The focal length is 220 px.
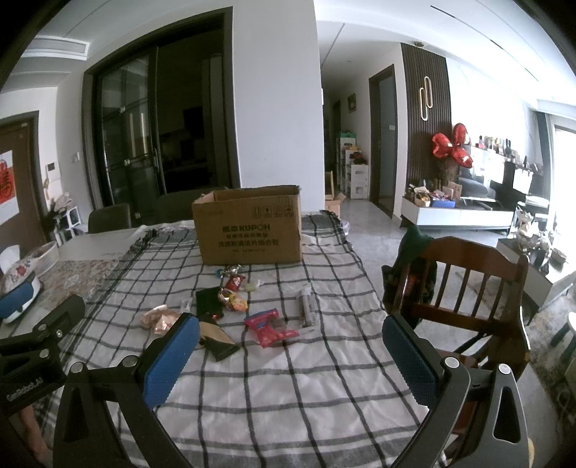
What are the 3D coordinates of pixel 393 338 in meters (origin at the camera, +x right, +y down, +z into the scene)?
(0.048, 0.042, 0.090)

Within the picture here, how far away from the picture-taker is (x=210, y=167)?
62.94 inches

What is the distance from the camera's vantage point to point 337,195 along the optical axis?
2105 mm

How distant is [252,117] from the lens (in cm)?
127.8

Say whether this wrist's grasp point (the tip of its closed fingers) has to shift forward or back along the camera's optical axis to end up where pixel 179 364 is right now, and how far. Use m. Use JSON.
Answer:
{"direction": "back", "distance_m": 0.053}

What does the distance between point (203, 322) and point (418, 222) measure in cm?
227.2

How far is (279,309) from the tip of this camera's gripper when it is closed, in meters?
0.245

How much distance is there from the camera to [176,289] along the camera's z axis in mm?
419

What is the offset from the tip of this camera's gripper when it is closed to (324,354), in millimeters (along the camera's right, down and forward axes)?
(44, 107, 145)

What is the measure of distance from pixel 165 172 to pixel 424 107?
105.11 inches

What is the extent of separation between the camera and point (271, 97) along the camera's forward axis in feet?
3.997

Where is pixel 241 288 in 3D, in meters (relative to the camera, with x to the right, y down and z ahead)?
(-0.095, 0.076, 0.412)

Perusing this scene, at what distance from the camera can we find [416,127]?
75.32 inches

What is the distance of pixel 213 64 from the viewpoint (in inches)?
46.97

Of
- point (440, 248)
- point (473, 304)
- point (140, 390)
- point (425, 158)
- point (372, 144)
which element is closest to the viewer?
point (140, 390)

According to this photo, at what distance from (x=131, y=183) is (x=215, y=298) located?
1841 mm

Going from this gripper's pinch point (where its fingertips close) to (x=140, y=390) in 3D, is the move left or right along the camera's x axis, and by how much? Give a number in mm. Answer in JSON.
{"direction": "left", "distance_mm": 50}

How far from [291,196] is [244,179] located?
1.166m

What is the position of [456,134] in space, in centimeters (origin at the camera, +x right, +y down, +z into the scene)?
(193.7, -133.4, 181.3)

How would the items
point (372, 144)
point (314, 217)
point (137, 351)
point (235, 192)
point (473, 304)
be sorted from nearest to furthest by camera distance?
point (137, 351) < point (235, 192) < point (314, 217) < point (473, 304) < point (372, 144)

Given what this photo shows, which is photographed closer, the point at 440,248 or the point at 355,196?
the point at 440,248

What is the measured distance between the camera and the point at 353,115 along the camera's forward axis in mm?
3548

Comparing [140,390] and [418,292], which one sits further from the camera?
[418,292]

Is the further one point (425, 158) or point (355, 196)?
point (355, 196)

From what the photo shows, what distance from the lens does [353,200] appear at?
354.3cm

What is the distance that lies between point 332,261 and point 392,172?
2.809 meters

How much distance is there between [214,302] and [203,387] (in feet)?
0.548
